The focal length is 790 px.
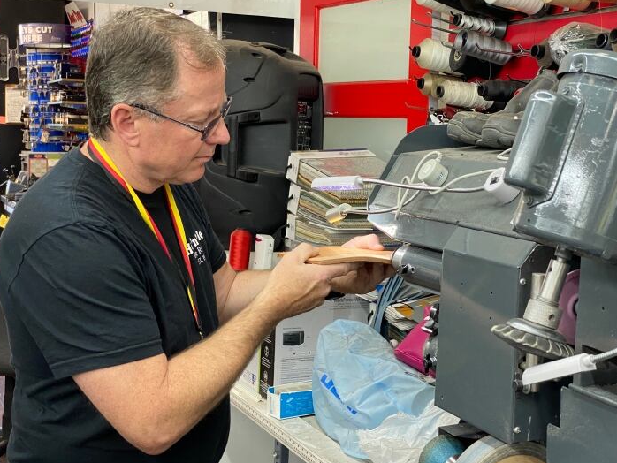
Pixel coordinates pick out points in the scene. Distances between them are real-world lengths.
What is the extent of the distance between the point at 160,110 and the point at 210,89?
0.10 meters

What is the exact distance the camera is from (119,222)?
4.63 feet

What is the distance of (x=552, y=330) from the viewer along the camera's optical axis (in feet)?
3.30

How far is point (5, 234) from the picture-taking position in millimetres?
1410

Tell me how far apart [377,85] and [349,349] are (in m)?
1.19

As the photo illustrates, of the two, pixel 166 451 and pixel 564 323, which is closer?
pixel 564 323

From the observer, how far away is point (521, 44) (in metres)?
2.26

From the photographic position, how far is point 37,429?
4.79ft

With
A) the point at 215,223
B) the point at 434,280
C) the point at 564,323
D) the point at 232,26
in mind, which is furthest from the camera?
the point at 232,26

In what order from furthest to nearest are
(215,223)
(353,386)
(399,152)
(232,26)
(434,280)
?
(232,26) > (215,223) > (353,386) > (399,152) > (434,280)

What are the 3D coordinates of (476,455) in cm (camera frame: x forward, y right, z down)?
(121, 26, 34)

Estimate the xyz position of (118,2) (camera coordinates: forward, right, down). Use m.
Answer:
(2.99, -0.72, -0.87)

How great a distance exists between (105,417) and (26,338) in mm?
224

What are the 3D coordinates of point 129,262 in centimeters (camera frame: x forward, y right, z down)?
(137, -31, 5)

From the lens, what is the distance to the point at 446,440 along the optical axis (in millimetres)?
1304

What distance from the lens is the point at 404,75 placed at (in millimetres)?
2803

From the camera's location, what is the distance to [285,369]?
7.49 ft

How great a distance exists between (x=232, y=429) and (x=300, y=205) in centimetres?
85

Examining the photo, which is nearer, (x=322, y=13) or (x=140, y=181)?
(x=140, y=181)

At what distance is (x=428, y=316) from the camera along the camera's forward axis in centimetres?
186

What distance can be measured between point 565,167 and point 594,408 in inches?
12.7

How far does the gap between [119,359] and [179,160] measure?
403 mm

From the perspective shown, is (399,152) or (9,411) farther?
(9,411)
